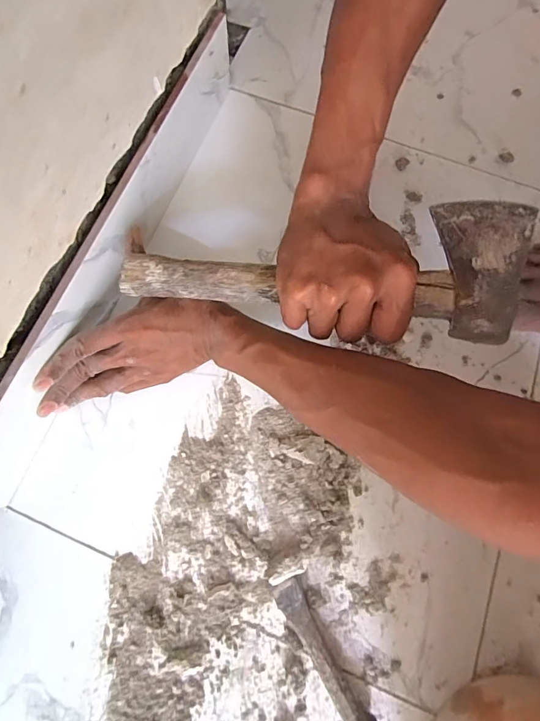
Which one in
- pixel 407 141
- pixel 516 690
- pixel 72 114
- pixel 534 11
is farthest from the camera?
pixel 534 11

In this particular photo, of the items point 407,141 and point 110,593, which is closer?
point 110,593

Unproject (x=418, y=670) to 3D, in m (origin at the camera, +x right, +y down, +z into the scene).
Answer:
(0.114, 0.239, 0.367)

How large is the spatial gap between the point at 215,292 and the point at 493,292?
19.1 centimetres

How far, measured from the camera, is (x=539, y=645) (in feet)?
1.233

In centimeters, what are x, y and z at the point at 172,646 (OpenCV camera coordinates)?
(-7.8, 22.2, 35.5)

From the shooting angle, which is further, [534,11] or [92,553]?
[534,11]

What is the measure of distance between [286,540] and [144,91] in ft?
1.277

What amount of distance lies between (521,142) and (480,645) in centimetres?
49.8

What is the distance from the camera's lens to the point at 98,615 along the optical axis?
1.169 ft

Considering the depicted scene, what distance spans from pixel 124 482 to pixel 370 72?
1.223ft

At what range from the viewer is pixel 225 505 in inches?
15.01

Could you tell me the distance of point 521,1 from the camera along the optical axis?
1.682 feet

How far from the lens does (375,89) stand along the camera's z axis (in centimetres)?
26.7

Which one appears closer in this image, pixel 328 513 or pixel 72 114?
pixel 72 114

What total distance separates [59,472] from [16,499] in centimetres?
3.9

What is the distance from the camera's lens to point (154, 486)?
380mm

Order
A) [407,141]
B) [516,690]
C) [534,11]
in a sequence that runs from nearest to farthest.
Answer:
1. [516,690]
2. [407,141]
3. [534,11]

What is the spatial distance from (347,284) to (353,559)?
243mm

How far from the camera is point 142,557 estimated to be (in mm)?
368

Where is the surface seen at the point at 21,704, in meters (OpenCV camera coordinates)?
(-0.190, 0.258, 0.340)

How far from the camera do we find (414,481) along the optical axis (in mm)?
230

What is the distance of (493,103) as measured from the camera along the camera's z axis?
0.483m
